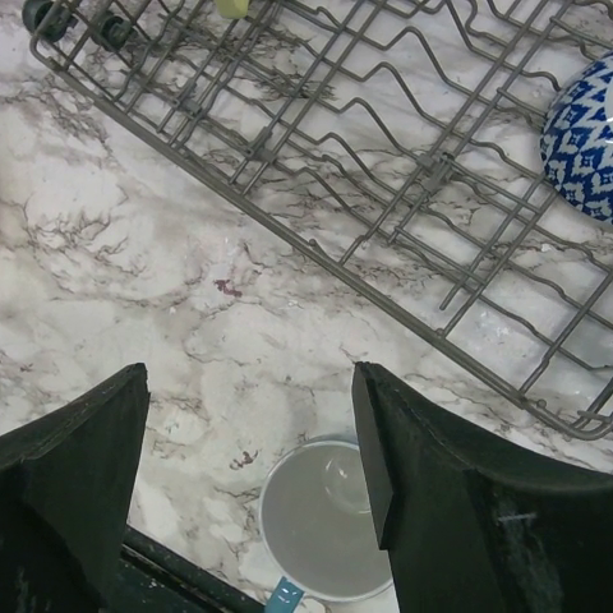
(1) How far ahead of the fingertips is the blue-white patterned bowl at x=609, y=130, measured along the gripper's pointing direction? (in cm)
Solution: 17.7 cm
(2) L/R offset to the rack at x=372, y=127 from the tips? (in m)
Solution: right by 0.083 m
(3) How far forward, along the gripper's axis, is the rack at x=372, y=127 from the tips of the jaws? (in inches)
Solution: 10.5 in
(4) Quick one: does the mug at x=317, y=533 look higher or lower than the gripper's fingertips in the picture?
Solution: lower
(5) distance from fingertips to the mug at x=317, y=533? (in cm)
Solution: 20.0 cm
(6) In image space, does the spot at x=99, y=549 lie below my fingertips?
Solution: yes
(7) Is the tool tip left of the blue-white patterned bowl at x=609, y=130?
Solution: yes
